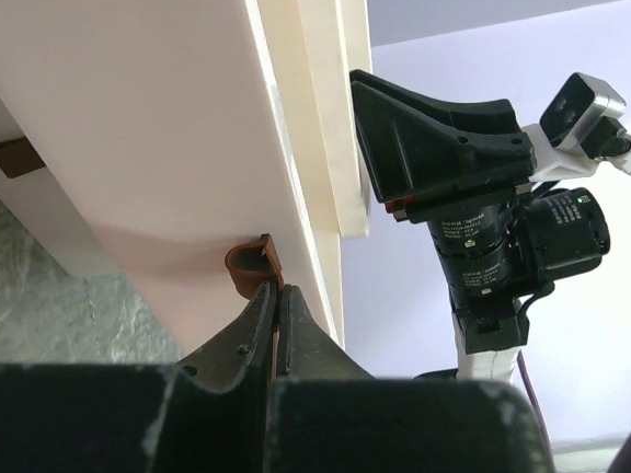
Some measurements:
Q: From this vantage point, how far off is the spot at (195, 262)? Answer in a sentence.
A: Judging by eye, the spot at (195, 262) is 15.8 cm from the camera.
Q: what depth is the spot at (139, 72) at
Answer in a sentence.
A: The camera is separated from the spot at (139, 72) by 11.0 cm.
Q: How far would I have to move to get from the spot at (139, 72) to the spot at (71, 375) in a straight line? Answer in a sentence.
A: Going straight from the spot at (139, 72) to the spot at (71, 375) covers 9.8 cm.
Q: The spot at (71, 375) is how far from the camera? Answer in a sentence.
A: The spot at (71, 375) has a depth from the camera of 3.3 cm.
Q: Along the viewing direction, how far away is the spot at (356, 270)? Answer in a sentence.
A: The distance from the camera to the spot at (356, 270) is 98.4 cm.
Q: Estimate how far the spot at (210, 183) lies from the spot at (195, 262) in the physical scene. Answer in a sentence.
A: The estimated distance from the spot at (210, 183) to the spot at (195, 262) is 3.7 cm.
Q: Report the point-to-point distance between the spot at (546, 135) and the spot at (356, 270). Answer in a sentence.
A: A straight line from the spot at (546, 135) to the spot at (356, 270) would be 70.1 cm long.
